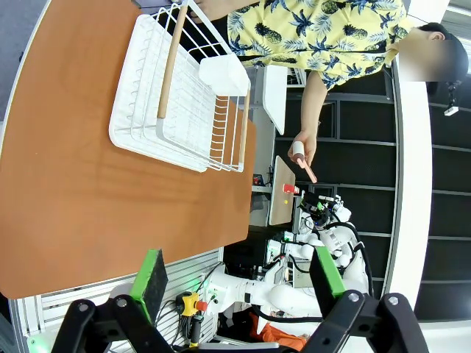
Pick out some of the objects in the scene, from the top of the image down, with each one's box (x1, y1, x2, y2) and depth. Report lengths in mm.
- white wire dish rack: [109, 0, 249, 172], 427 mm
- red cylindrical object: [195, 301, 208, 312], 886 mm

